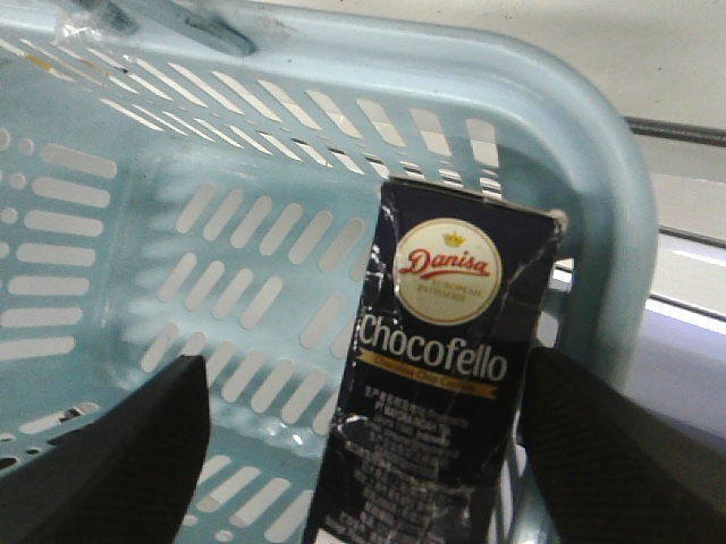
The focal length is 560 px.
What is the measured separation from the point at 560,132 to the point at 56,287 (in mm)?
270

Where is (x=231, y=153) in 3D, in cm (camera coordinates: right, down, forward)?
(-7.2, -5.5, 30.4)

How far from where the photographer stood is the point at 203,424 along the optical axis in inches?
4.44

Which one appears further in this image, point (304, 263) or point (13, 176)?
point (304, 263)

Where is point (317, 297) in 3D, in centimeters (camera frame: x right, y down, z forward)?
(-2.5, 2.3, 29.6)

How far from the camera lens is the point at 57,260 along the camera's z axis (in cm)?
29.0

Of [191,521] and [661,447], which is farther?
[191,521]

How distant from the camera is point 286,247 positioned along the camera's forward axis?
0.979 feet

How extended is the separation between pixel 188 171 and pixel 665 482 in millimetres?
288

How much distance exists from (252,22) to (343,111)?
3.7cm

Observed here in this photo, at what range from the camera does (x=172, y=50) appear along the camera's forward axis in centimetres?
15.6

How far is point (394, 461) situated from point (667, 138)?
0.239 m

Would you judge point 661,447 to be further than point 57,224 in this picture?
No

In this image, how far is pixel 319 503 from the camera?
0.399 ft

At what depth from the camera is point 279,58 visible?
13.7cm

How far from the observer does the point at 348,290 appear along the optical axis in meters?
0.298

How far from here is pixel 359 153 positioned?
0.758ft
